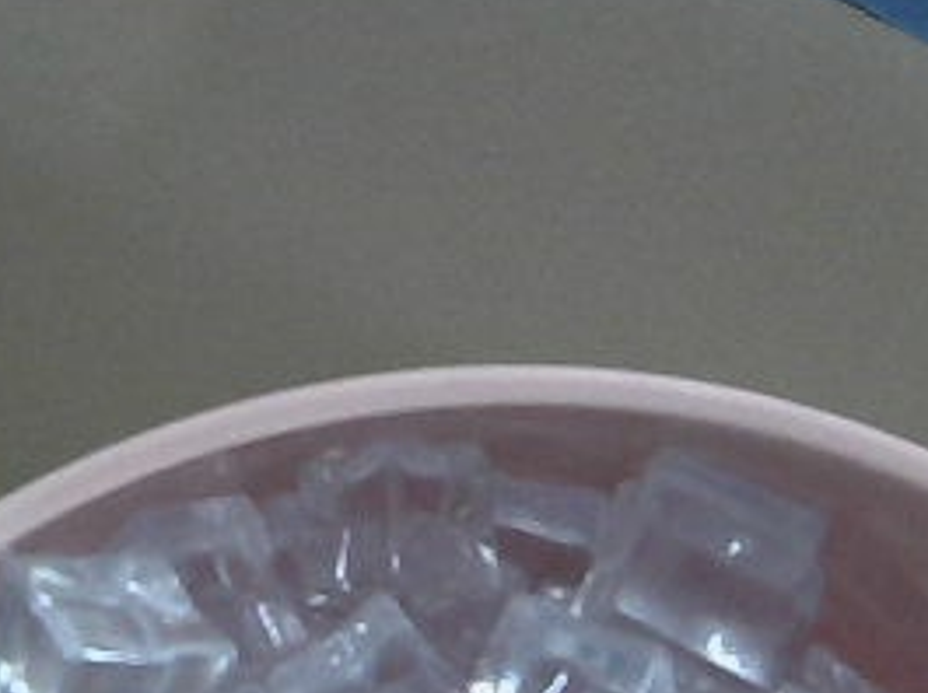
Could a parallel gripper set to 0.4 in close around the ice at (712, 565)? no
